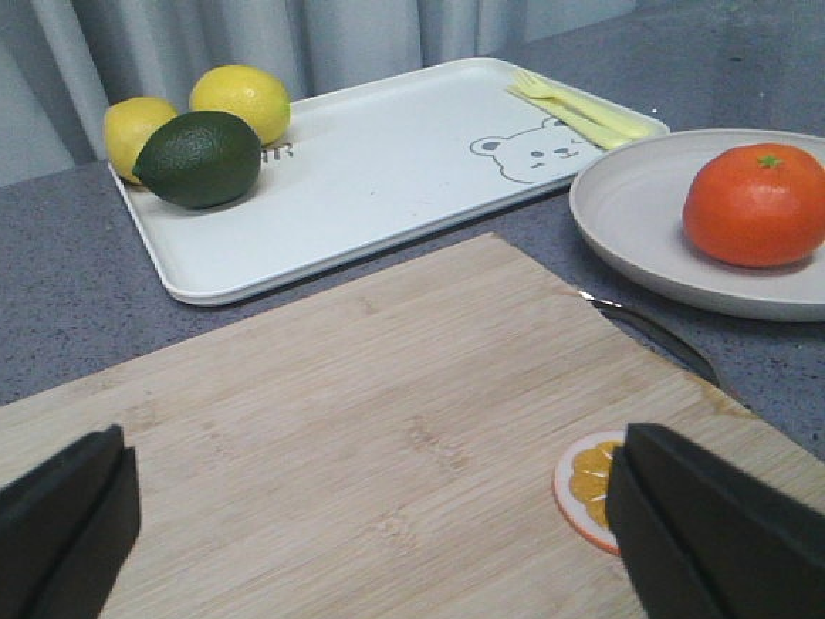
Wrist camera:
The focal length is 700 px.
I want to know the distance between the gripper fingertips and the wooden cutting board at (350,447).
Answer: ~6.9 in
